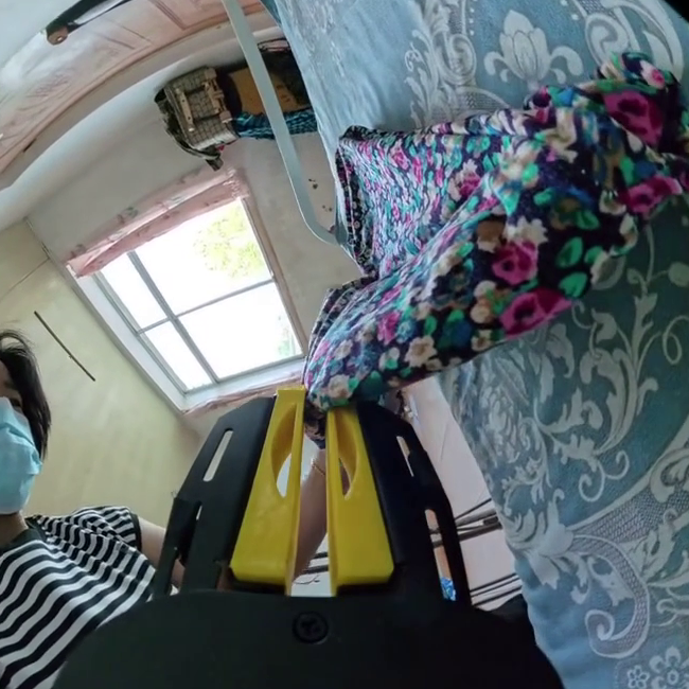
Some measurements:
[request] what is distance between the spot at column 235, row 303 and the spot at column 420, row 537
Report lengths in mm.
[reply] Roughly 2885mm in a straight line.
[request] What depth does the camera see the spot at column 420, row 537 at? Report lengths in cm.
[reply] I'd say 6.1cm.
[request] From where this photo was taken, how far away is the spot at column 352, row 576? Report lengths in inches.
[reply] Around 2.0in.
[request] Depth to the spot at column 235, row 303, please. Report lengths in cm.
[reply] The depth is 271.3cm.
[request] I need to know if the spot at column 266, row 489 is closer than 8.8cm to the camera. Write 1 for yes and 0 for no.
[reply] 1
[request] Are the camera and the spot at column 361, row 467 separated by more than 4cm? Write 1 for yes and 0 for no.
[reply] 1
